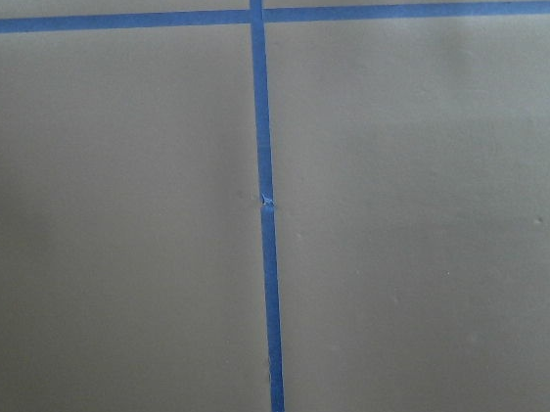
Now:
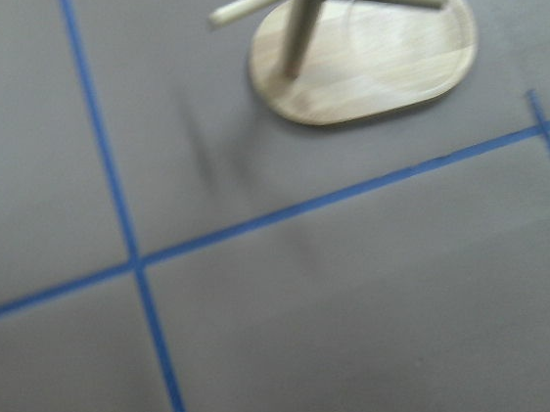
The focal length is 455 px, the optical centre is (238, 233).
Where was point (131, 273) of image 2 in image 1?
[249, 23]
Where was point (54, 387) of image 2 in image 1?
[133, 126]
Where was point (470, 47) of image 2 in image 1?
out of view
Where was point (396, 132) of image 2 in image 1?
out of view
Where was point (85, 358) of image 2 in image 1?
[175, 105]
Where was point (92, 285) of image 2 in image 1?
[201, 23]
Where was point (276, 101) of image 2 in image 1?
out of view
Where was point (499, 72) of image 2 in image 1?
out of view
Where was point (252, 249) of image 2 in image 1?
[395, 37]
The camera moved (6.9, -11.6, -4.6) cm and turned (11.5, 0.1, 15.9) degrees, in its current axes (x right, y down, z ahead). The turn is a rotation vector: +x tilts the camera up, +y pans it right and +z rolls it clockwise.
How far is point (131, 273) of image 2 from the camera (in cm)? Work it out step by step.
Same point in image 1: (249, 23)
Lens distortion: small
Corrected for the turn = (249, 23) rotated by (-11.5, -0.1, -15.9) degrees = (205, 129)
Parallax in y = 129 - 273 = -144 px
Pixels from centre = 129 - 233 = -104 px
Depth = (focal length × move down - pixels from centre × move ahead) / parallax = (455 × (-11.6) - (-104) × (-4.6)) / (-144) = (-5278 - 478.4) / (-144) = -5756.4 / (-144) = 40.0 cm
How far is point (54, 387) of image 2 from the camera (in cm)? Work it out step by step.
Same point in image 1: (133, 126)
Lens distortion: small
Corrected for the turn = (133, 126) rotated by (-11.5, -0.1, -15.9) degrees = (122, 250)
Parallax in y = 250 - 387 = -137 px
Pixels from centre = 250 - 233 = 17 px
Depth = (focal length × move down - pixels from centre × move ahead) / parallax = (455 × (-11.6) - 17 × (-4.6)) / (-137) = (-5278 - (-78.2)) / (-137) = -5199.8 / (-137) = 38.0 cm
